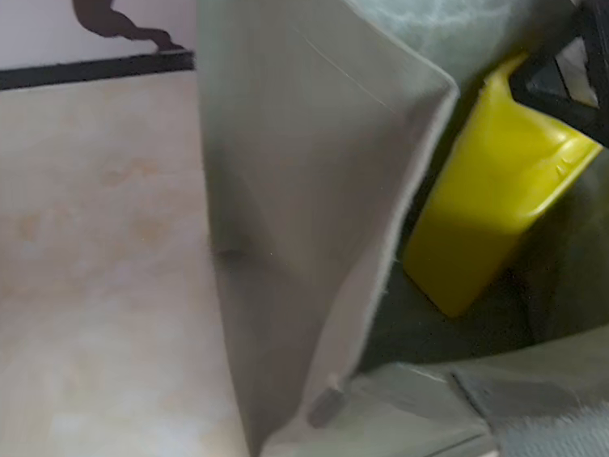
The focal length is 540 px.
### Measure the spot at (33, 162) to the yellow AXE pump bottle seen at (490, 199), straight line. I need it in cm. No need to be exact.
I get 33 centimeters.

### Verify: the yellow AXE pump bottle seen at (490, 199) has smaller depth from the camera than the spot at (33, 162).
Yes.

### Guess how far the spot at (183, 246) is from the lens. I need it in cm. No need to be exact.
It's about 45 centimeters away.

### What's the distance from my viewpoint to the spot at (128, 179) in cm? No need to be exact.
I'd say 47 centimeters.

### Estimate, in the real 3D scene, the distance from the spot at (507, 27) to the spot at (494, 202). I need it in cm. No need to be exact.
approx 10 centimeters

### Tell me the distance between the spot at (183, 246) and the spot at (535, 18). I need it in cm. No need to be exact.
It's about 30 centimeters.

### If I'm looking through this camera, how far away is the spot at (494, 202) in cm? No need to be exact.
33 centimeters or so.

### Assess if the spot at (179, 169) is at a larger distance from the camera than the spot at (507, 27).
Yes.

